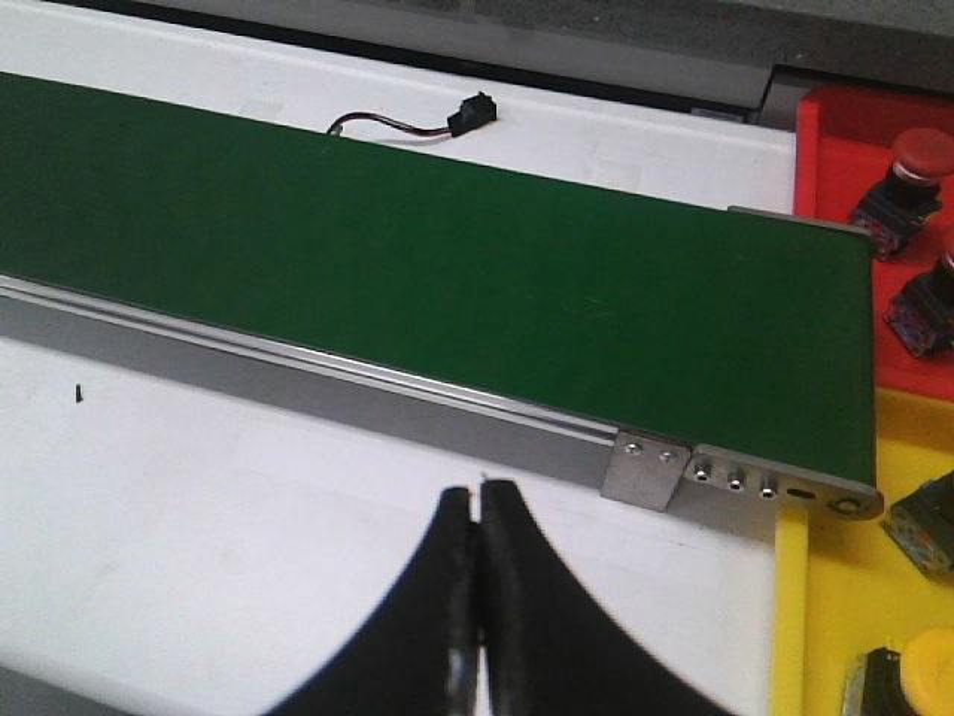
Moving at the same steady speed straight from the camera, which could the gripper reach last, the rounded button at (x=921, y=149) or the yellow button at (x=929, y=655)?
The rounded button
Swinging the camera to the right, is the yellow tray at (x=853, y=595) lost from view later or earlier than the middle of the current shot?
Later
Suppose the image is mirrored top-to-bottom; is the green conveyor belt at (x=683, y=321) then positioned higher in it than the yellow button at (x=929, y=655)?
No
Reading the image from left to right, which do you come to first, the yellow button at (x=929, y=655) or the green conveyor belt at (x=683, y=321)?
The green conveyor belt
Asked which side of the yellow button at (x=929, y=655) the green conveyor belt at (x=683, y=321) is on, which answer would be the truth, left or right?
Left
In a sideways sweep starting at the far right edge of the camera view, does the gripper line up with the rounded button at (x=921, y=149) after or before its current spot?
Before
